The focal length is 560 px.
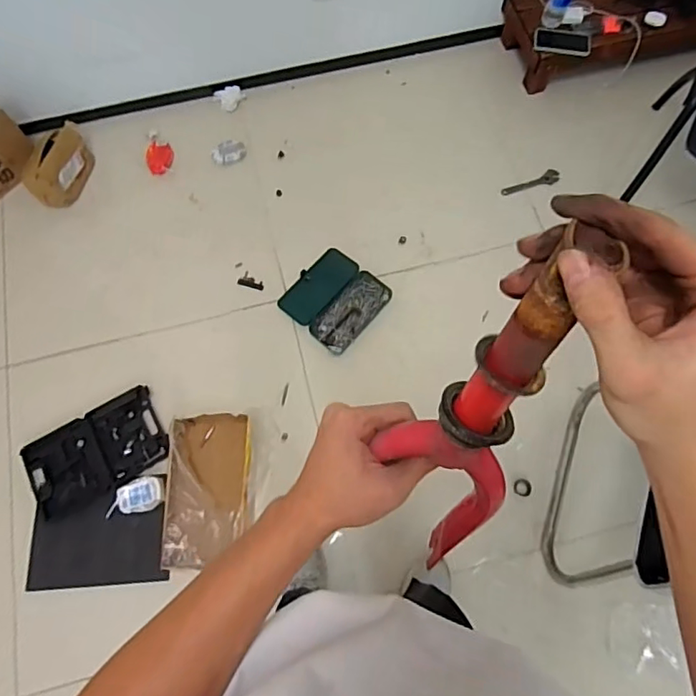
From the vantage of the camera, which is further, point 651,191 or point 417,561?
point 651,191

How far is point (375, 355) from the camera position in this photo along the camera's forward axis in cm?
154.3

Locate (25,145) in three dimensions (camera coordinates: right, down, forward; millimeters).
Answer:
(-999, -630, 1649)

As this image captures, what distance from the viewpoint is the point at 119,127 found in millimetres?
1720

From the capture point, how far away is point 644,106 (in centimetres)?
175.7

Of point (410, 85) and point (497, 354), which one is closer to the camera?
point (497, 354)

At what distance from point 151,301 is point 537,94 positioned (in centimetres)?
141.2

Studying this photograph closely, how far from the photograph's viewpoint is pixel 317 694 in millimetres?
327

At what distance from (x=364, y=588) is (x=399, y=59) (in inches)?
65.41

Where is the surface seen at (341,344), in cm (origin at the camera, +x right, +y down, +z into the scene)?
(-1.8, -1.6, 155.1)

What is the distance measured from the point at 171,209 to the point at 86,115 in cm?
40.9

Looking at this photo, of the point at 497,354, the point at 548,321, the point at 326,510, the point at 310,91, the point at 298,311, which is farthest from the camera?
the point at 310,91

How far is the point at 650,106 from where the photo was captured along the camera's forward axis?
5.744 feet

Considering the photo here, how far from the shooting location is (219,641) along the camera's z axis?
38.7cm

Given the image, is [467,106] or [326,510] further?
[467,106]

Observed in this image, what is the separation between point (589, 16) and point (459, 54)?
0.416 meters

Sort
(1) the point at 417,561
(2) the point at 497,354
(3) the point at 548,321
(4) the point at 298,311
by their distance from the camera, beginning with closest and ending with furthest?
(3) the point at 548,321 → (2) the point at 497,354 → (1) the point at 417,561 → (4) the point at 298,311

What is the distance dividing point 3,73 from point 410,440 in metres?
1.886

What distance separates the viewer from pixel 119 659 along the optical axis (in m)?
0.385

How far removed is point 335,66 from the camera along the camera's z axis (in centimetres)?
185.8

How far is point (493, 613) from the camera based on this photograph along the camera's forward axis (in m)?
1.363

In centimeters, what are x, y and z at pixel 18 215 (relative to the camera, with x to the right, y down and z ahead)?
(-101.0, -40.7, 165.0)

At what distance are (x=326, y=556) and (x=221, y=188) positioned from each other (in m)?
1.115
